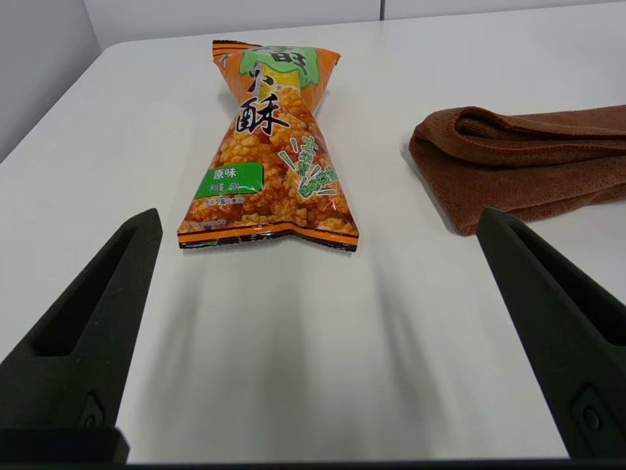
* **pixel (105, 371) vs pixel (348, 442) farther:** Pixel (348, 442).
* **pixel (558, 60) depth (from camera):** 0.441 m.
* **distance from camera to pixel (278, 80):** 0.262 m.
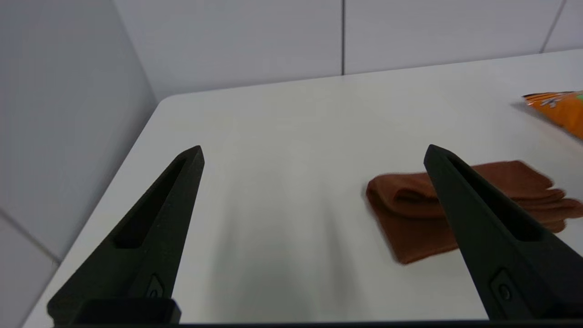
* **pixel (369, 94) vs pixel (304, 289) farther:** Pixel (369, 94).
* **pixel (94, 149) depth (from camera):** 0.417 m.
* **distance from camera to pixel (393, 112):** 0.478 m.
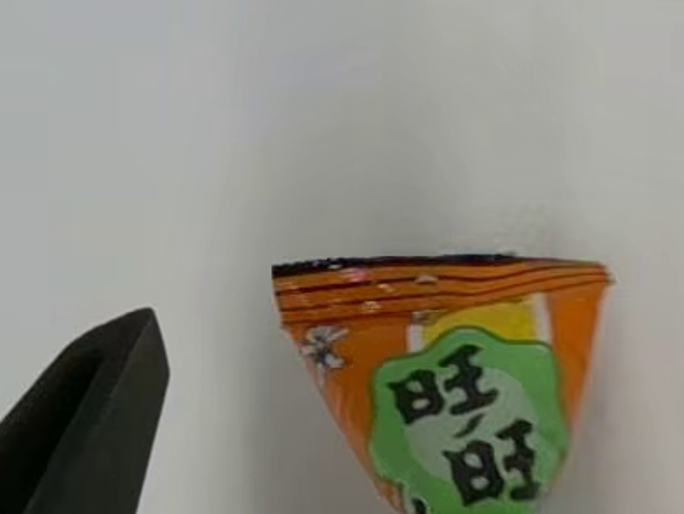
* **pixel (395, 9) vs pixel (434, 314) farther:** Pixel (395, 9).
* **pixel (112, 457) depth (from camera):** 0.105 m.
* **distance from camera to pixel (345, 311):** 0.365 m.
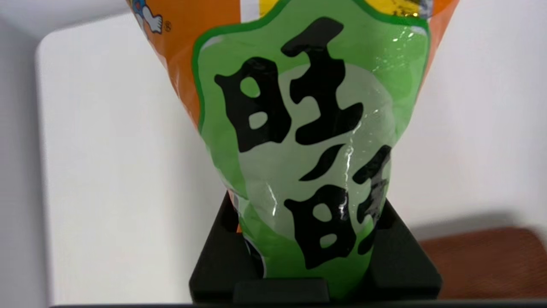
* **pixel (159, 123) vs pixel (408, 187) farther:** Pixel (159, 123).
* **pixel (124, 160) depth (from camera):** 0.329 m.
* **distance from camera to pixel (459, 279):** 0.242 m.
